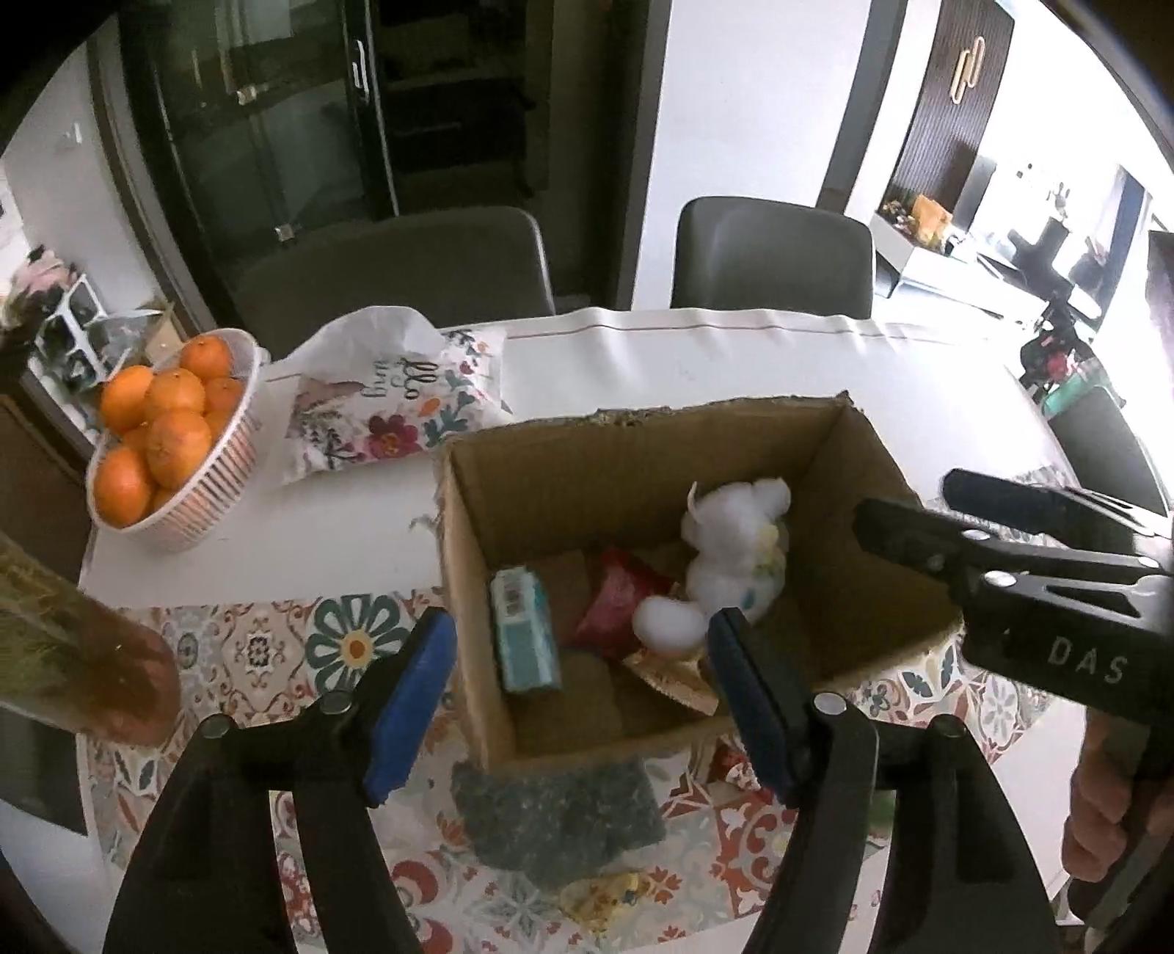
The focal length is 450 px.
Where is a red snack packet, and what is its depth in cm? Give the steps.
Position in the image: (617, 602)
Edges: (602, 656), (640, 560)
Size in the image = sqrt((640 - 602)^2 + (656 - 560)^2) = 103 px
Physical size ≈ 6.8 cm
Depth = focal length * physical size / size in the image = 450 * 6.8 / 103 = 29.7 cm
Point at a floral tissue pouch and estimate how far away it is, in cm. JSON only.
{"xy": [397, 403], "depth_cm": 32.9}
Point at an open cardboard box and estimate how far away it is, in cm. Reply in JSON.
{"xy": [646, 448], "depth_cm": 22.8}
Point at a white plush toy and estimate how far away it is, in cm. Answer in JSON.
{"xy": [734, 558], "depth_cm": 24.2}
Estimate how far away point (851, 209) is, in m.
1.989
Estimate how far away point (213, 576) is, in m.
0.300
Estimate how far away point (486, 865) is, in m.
0.216
